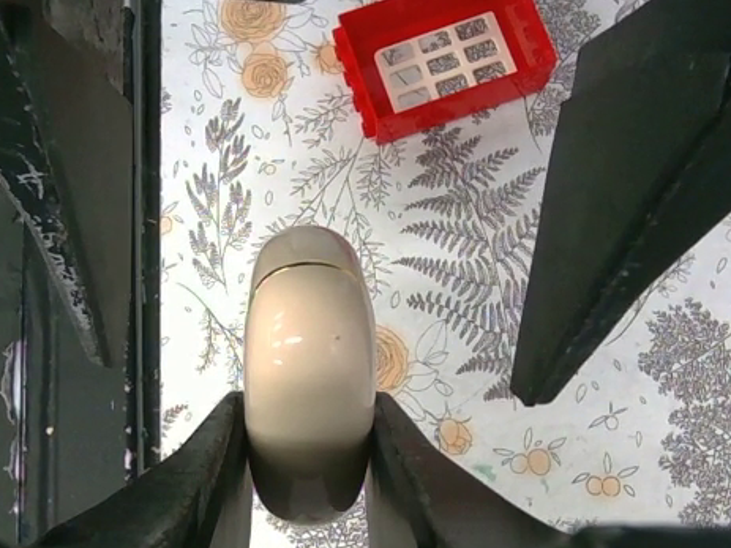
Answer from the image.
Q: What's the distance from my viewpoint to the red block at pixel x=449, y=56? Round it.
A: About 39 cm.
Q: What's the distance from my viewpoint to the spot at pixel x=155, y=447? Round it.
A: About 35 cm.
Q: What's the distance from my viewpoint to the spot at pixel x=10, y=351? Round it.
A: About 36 cm.
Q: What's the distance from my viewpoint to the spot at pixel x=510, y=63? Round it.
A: About 39 cm.
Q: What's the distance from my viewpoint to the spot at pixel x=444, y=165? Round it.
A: About 38 cm.
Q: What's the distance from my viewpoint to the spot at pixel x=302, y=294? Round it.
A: About 11 cm.
